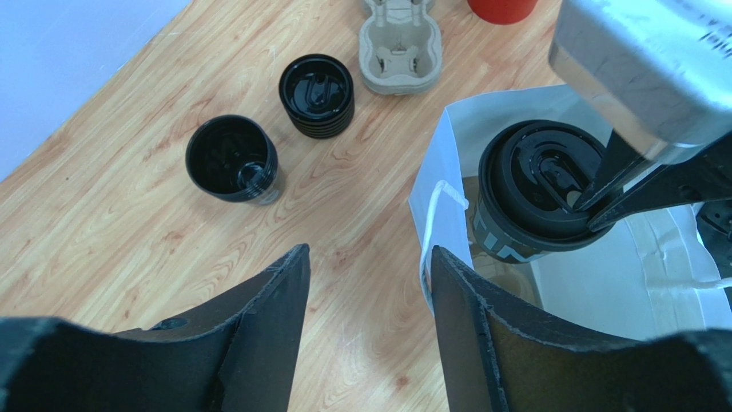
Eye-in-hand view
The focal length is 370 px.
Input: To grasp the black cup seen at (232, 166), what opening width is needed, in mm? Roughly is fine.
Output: 96 mm
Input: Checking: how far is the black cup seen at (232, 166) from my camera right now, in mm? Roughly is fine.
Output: 456 mm
